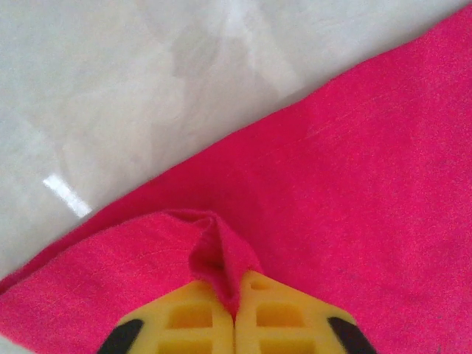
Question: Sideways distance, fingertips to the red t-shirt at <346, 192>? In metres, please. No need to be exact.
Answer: 0.05 m to the right.

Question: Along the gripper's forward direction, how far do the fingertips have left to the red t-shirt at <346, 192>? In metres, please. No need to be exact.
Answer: 0.04 m.

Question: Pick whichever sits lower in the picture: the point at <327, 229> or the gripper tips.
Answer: The gripper tips.

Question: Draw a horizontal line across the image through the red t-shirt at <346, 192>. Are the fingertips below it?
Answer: Yes.

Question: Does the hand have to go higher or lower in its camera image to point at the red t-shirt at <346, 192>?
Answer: Up.

